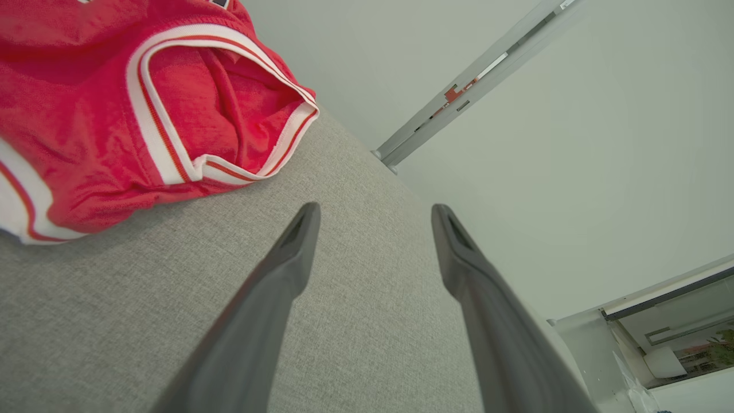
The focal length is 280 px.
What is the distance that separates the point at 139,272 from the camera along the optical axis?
14.8cm

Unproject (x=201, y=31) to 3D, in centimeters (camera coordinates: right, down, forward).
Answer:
(-10.3, -10.4, 17.1)

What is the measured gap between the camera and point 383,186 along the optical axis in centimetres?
38.9

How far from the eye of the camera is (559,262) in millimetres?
909

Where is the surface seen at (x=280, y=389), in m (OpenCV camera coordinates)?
(-0.052, 0.115, 0.164)

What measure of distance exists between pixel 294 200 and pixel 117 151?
13.2 centimetres

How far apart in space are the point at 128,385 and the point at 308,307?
106 millimetres

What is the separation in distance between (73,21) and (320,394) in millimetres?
244

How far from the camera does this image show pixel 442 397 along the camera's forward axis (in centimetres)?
24.3

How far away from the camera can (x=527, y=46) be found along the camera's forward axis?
0.587 meters

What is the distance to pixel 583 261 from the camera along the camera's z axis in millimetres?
898

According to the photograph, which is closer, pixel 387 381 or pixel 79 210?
pixel 79 210

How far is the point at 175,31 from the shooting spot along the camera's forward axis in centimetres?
15.9

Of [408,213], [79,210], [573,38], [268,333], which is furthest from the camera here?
[573,38]

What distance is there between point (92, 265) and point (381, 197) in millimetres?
279

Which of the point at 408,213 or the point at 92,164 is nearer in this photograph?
the point at 92,164

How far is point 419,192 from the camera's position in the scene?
2.720 feet

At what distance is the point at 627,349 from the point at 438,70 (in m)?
4.297

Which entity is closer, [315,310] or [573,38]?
[315,310]

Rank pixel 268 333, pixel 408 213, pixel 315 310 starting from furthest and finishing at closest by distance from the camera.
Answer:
1. pixel 408 213
2. pixel 315 310
3. pixel 268 333

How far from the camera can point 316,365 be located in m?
0.185

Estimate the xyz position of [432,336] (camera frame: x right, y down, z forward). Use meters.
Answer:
(0.066, 0.138, 0.277)

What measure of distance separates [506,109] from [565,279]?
0.676m
